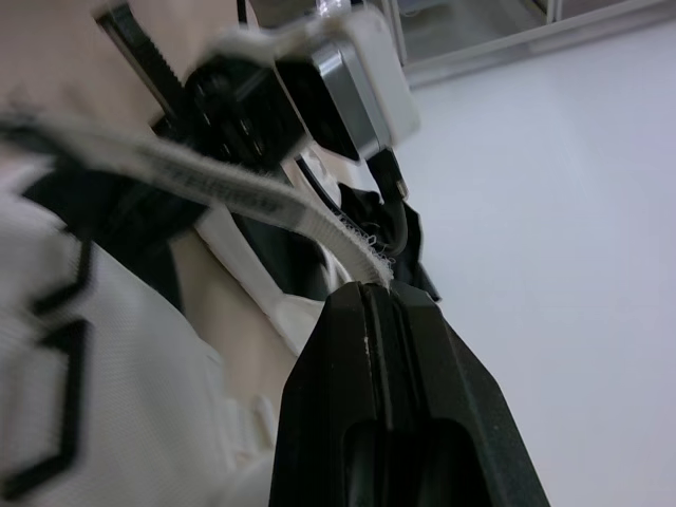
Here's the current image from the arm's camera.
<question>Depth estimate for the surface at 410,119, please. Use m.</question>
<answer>0.141 m</answer>
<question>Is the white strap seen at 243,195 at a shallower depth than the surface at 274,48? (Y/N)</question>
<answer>Y</answer>
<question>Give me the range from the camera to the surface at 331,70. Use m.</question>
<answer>0.124 m</answer>
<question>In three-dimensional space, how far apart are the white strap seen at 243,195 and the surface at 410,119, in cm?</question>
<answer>7.8 cm</answer>
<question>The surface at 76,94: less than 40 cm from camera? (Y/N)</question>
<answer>Y</answer>
